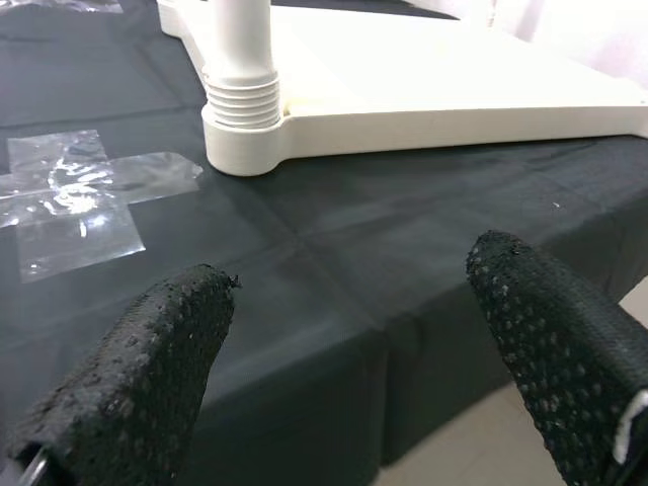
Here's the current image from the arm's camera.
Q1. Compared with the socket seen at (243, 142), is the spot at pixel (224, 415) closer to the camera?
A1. yes

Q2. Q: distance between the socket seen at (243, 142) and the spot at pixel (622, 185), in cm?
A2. I'd say 31.7 cm.

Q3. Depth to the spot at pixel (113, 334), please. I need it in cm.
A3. Close to 6.7 cm.

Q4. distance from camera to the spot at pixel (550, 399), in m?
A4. I'd estimate 0.071 m.

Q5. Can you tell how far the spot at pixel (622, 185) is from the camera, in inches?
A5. I'd estimate 13.7 in.

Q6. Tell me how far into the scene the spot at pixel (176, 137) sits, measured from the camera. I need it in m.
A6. The spot at pixel (176, 137) sits about 0.312 m away.

